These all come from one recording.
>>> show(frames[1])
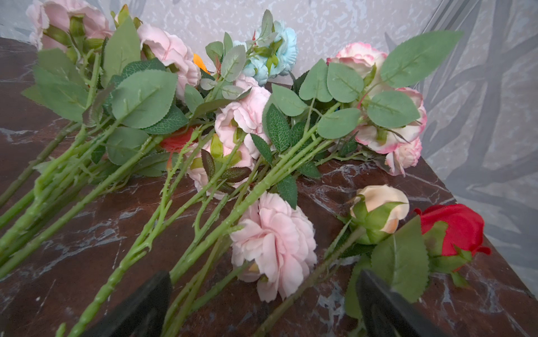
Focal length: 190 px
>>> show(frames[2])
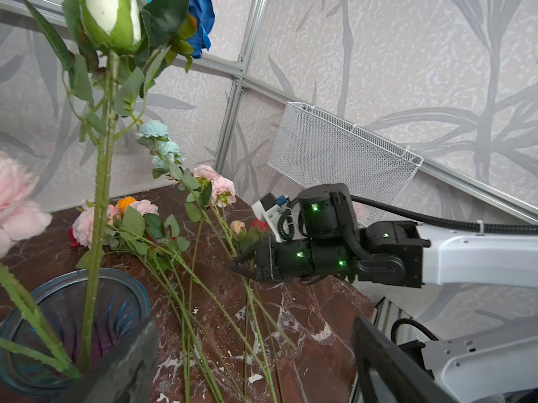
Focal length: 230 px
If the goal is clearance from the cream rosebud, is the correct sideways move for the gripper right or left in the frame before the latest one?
left
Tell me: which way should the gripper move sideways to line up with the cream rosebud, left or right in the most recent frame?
left
